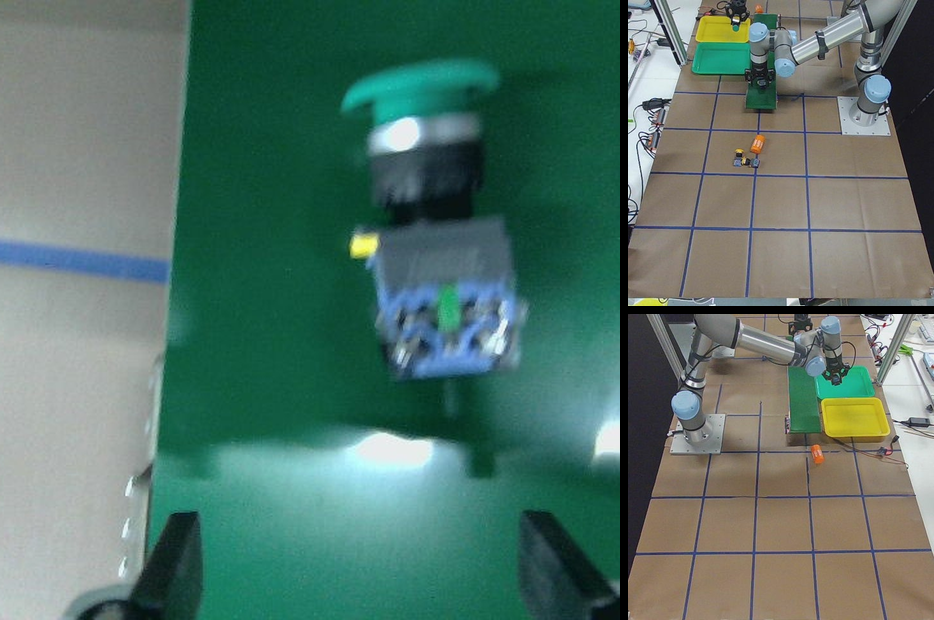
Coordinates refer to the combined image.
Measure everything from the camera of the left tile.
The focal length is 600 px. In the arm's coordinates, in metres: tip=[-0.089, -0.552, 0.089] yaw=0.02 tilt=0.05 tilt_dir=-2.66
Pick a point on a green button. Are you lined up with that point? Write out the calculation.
Green button: at (431, 220)
Spot straight below the gripper: (361, 497)
Gap right in the image ≈ 0.019 m
Gap up in the image ≈ 0.081 m
Image right, in the arm's axes = (cos(yaw), sin(yaw)) = (cos(0.02), sin(0.02)) = (1.000, 0.020)
Image up, in the arm's axes = (-sin(yaw), cos(yaw)) = (-0.020, 1.000)
Move = gap right · image right + gap up · image up = 0.019 · (1.000, 0.020) + 0.081 · (-0.020, 1.000) = (0.017, 0.081) m
New position = tip + move = (-0.089, -0.552) + (0.017, 0.081) = (-0.072, -0.471) m
Length of the move = √(0.017² + 0.081²) = 0.083 m
Lined up (within 0.02 m)? 0.083 ≥ 0.02, so no
